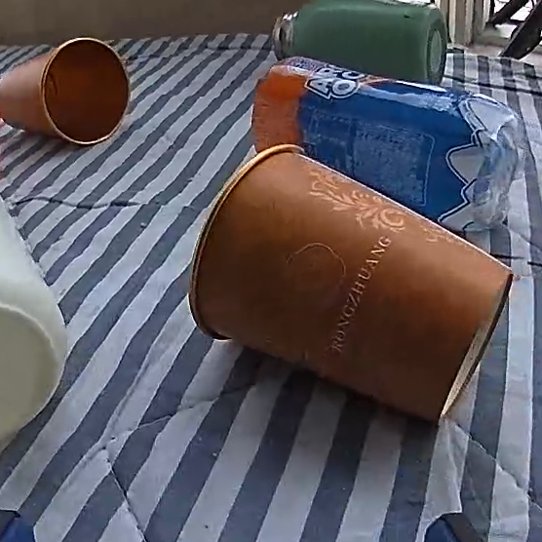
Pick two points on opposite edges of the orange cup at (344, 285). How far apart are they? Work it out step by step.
Real size: about 5.7 cm
Edge pixels: (307, 367), (385, 197)
Size in the image = sqrt((385 - 307)^2 + (367 - 197)^2) = 187 px
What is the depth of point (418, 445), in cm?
17.9
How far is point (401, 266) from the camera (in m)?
0.159
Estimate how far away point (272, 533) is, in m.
0.163
